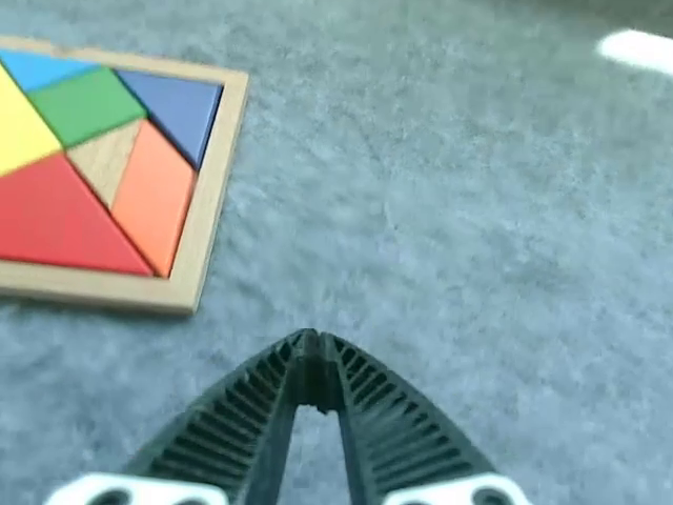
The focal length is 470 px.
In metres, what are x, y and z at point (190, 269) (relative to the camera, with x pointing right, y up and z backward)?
(-0.056, -0.006, -0.169)

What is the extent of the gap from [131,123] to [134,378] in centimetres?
10.3

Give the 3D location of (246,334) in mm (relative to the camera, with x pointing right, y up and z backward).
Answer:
(-36, -29, -169)

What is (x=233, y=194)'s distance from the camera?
0.646 ft

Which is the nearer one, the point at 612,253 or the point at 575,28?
the point at 612,253

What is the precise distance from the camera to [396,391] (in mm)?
101

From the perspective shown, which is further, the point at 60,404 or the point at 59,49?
the point at 59,49

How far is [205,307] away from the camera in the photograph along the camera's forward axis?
0.171m

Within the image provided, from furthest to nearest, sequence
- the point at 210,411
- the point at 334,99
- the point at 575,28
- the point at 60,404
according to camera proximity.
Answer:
the point at 575,28
the point at 334,99
the point at 60,404
the point at 210,411

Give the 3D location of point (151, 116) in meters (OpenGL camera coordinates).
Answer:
(-0.082, 0.057, -0.198)

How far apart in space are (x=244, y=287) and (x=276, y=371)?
0.076m

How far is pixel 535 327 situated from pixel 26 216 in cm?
19.3

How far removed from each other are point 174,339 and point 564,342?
0.482ft

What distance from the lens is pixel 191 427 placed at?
0.087 metres

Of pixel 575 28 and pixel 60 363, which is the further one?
pixel 575 28

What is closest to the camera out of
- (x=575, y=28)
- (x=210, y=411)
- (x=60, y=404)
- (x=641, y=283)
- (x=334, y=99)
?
(x=210, y=411)

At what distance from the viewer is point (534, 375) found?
0.178 m

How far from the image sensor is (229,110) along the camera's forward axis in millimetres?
207

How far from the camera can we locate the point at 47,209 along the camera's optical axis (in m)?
0.170

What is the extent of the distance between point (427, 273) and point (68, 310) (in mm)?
131

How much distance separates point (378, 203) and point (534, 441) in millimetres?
109

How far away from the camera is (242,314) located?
0.172 meters

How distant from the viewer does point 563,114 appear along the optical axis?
25.0 centimetres
